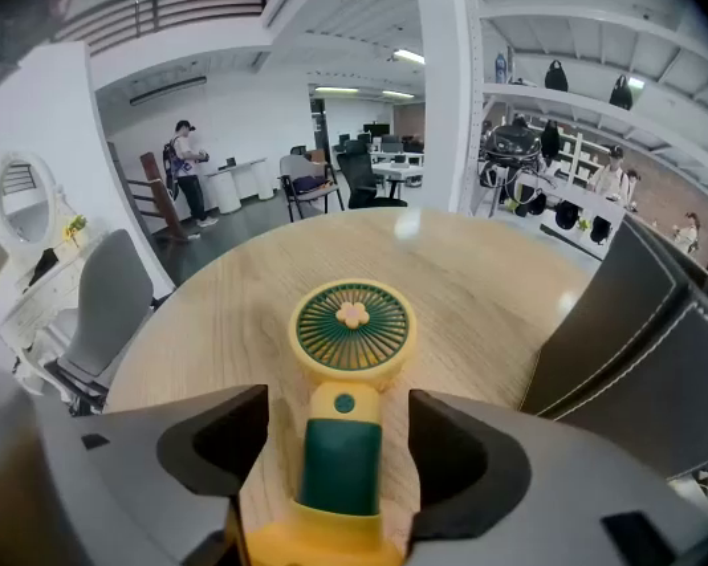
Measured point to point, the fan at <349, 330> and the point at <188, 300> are 21.5 centimeters apart.
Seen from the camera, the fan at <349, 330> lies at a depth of 11.7 centimeters.
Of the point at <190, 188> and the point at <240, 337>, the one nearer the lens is the point at <240, 337>.
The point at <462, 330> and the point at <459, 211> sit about 127.7 centimeters from each other.
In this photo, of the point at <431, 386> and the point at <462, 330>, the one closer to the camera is the point at <431, 386>.
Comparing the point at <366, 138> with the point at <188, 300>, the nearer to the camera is the point at <188, 300>.
